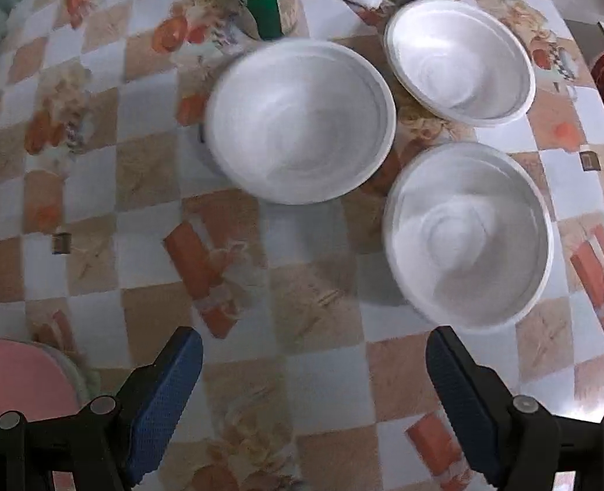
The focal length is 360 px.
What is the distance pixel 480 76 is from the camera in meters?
0.27

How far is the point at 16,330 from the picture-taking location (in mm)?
262

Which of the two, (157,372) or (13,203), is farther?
(13,203)

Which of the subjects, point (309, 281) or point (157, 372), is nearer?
point (157, 372)

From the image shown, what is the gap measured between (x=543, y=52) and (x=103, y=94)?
0.44 m

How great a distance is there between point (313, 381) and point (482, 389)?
0.612 feet

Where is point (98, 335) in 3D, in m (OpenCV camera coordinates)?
(-0.171, 0.076, 0.259)

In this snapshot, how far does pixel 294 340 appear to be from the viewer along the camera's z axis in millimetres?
252

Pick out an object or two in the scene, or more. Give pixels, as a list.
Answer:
- bench (16, 380)

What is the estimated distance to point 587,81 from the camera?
0.839ft

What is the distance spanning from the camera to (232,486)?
23.9 centimetres

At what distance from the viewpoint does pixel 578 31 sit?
833 millimetres

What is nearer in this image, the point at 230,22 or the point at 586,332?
the point at 586,332

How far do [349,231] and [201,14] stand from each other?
259 mm

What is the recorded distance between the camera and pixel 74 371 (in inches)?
9.35

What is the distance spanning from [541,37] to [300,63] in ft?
0.87

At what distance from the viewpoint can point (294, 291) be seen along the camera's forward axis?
0.841 ft

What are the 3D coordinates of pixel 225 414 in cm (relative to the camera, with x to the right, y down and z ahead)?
(-5.9, 12.9, 24.7)
